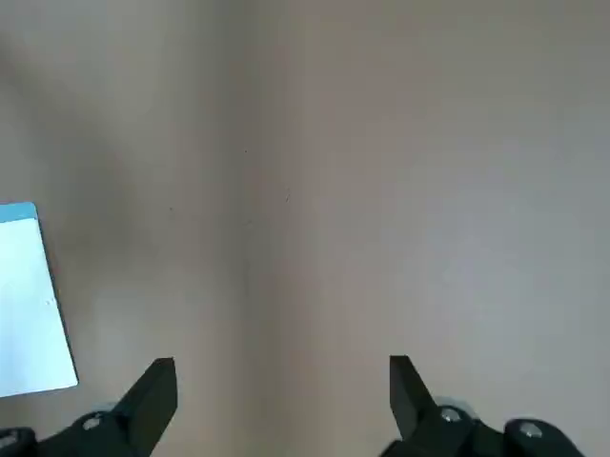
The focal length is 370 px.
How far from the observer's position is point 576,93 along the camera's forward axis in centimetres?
57.6

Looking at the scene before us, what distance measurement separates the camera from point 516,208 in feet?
1.968

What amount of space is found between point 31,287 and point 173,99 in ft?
1.312

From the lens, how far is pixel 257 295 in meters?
0.622

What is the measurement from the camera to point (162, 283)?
62.0 centimetres

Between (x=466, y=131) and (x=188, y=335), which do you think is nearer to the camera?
(x=466, y=131)

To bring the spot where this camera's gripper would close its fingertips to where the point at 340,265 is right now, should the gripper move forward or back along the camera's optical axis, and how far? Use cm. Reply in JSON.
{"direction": "forward", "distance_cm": 45.8}

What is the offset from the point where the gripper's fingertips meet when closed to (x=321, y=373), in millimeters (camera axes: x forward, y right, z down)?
(483, 35, 195)

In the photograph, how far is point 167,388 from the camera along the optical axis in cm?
13.3

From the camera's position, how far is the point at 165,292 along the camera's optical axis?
623 mm

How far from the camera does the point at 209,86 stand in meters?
0.580

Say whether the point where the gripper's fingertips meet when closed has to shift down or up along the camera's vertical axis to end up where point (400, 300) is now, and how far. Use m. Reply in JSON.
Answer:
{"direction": "down", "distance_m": 0.064}

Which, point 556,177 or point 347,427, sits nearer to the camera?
point 556,177

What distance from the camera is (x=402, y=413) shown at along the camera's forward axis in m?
0.122

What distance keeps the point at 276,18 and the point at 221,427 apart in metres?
0.694

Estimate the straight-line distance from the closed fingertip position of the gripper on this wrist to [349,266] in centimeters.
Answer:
46.6

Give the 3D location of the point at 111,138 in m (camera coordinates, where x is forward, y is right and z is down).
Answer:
(0.591, -0.313, -0.148)

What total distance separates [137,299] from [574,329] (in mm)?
746

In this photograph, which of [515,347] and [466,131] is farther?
[515,347]

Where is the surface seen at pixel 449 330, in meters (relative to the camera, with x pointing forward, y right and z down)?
(0.627, 0.244, 0.172)

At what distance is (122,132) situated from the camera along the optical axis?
590 millimetres

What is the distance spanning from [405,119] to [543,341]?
0.446 meters

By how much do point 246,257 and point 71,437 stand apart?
52.2 centimetres

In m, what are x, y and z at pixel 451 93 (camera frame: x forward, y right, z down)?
(0.578, 0.229, -0.215)

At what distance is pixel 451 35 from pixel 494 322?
1.549 ft
